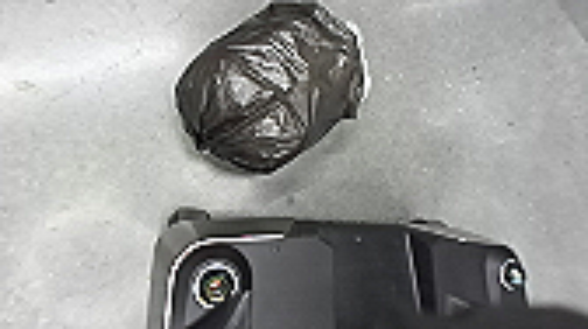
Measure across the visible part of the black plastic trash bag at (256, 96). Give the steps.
True span ≈ 35.2 cm
Opposite edges: (195, 138), (355, 31)
Span in the image = √((355 − 195)² + (138 − 31)²) = 192 px
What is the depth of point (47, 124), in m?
0.620
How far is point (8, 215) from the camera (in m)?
0.588
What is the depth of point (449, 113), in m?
1.004
